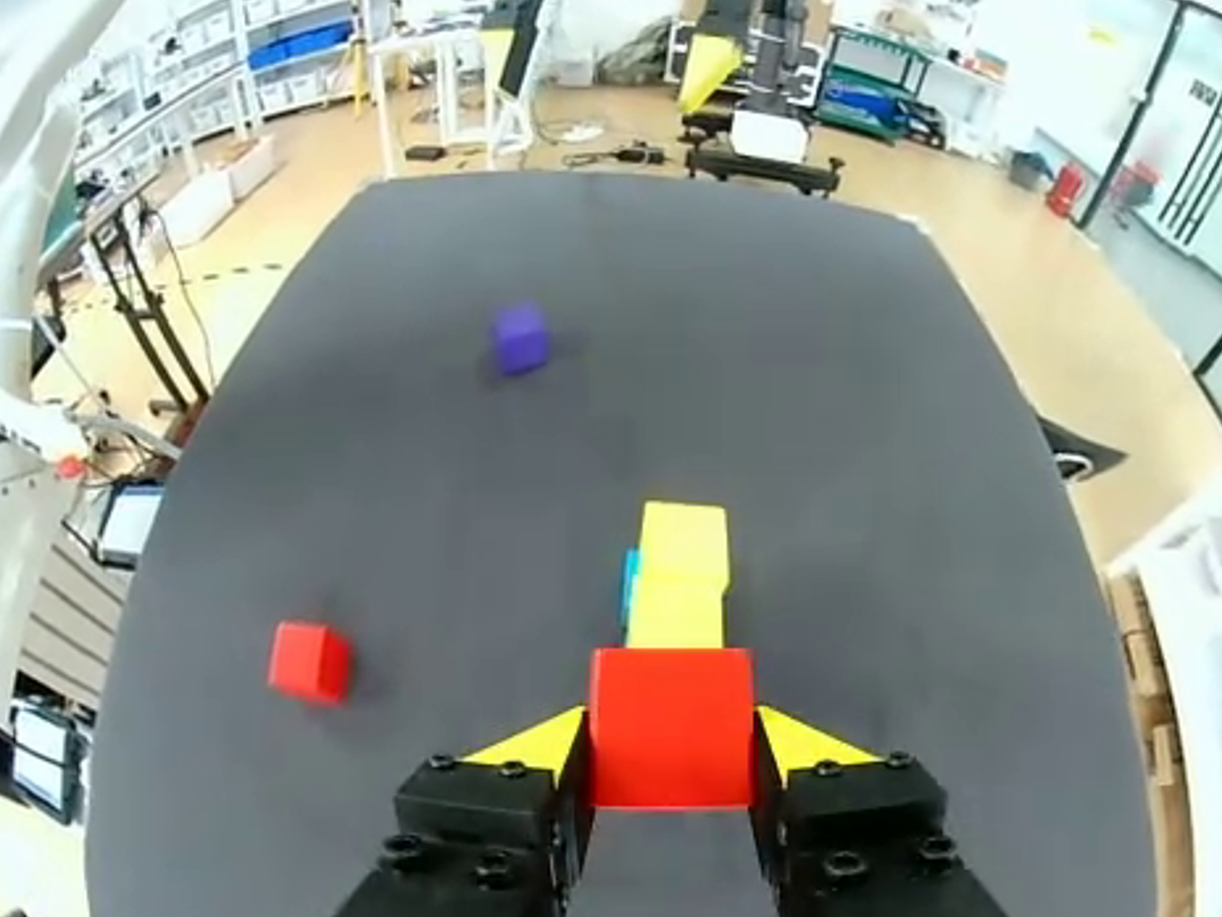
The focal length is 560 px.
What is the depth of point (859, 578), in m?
0.307
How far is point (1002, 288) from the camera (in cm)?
211.5
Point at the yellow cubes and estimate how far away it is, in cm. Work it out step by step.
Position in the image: (678, 575)
Opposite edges: (634, 573), (727, 578)
Apparent size = √((727 − 634)² + (578 − 573)²) = 93 px
Actual size ≈ 3.2 cm
Distance from the camera = focal length × actual size ÷ apparent size = 560 × 3.2 ÷ 93 = 19.3 cm
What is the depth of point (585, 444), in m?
0.330
